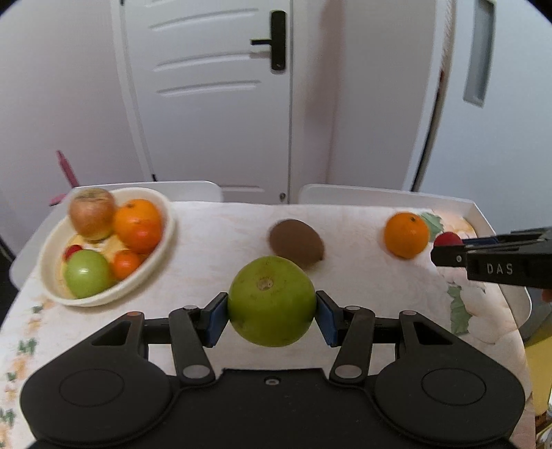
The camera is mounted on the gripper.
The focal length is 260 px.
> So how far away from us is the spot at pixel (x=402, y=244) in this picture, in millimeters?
around 264 mm
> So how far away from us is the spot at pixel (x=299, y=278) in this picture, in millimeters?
around 134 mm
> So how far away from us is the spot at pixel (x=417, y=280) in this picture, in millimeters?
around 255 mm
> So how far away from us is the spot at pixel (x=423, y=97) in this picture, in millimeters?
around 287 mm
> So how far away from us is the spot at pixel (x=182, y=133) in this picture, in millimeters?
around 1151 mm
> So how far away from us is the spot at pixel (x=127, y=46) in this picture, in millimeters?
around 810 mm
